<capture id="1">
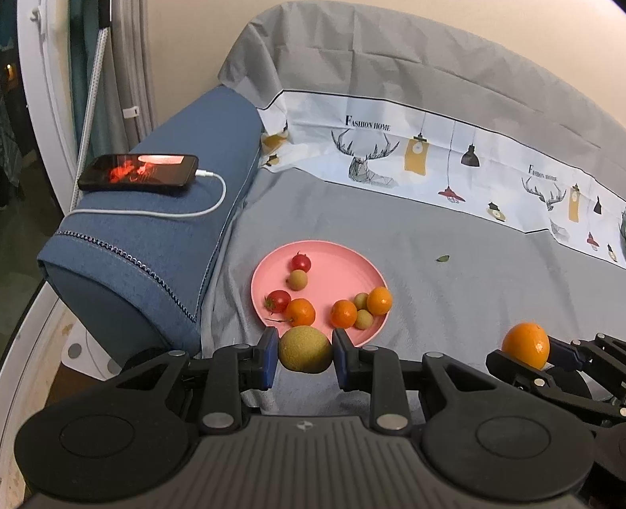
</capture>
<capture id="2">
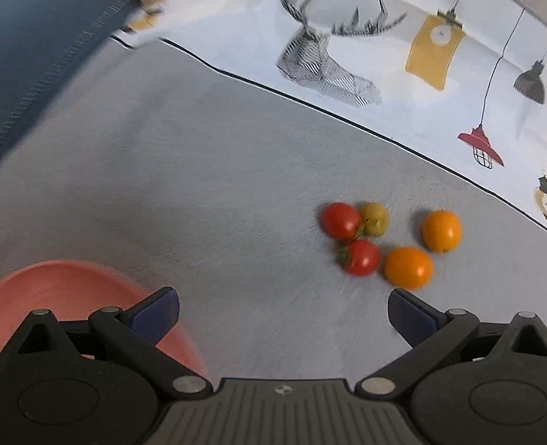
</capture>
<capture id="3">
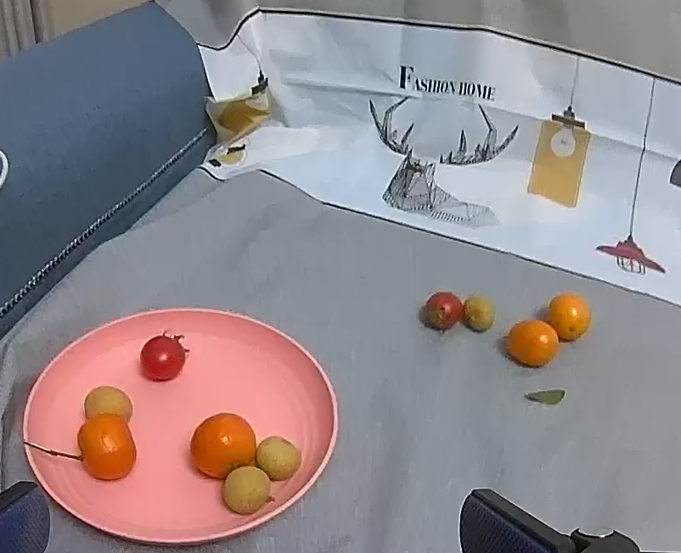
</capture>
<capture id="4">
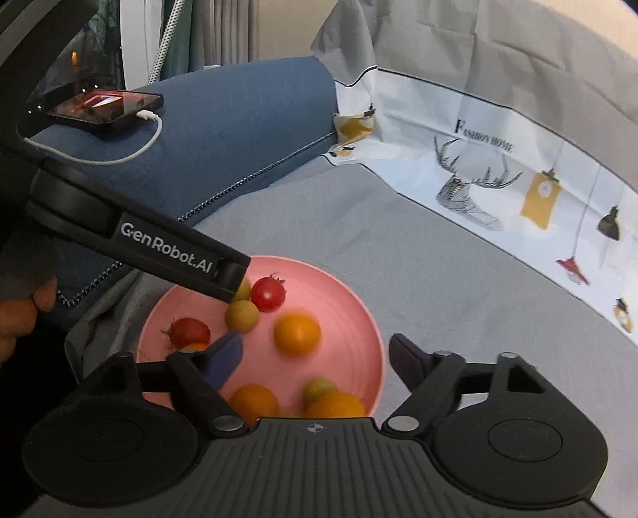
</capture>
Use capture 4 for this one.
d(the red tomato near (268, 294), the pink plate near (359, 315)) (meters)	0.081
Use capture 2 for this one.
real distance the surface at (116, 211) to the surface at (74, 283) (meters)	0.070
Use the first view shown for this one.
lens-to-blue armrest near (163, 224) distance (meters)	0.298
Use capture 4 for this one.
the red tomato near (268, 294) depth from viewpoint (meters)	0.260
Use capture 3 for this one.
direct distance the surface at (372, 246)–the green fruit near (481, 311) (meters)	0.136
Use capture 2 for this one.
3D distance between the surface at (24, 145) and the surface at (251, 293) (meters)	0.238
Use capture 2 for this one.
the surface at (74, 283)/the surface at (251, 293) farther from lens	surface at (251, 293)
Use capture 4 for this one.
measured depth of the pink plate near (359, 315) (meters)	0.255
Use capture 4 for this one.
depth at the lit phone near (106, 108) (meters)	0.206
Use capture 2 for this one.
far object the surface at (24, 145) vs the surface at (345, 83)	surface at (345, 83)
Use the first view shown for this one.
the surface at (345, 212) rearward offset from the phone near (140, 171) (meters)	0.275
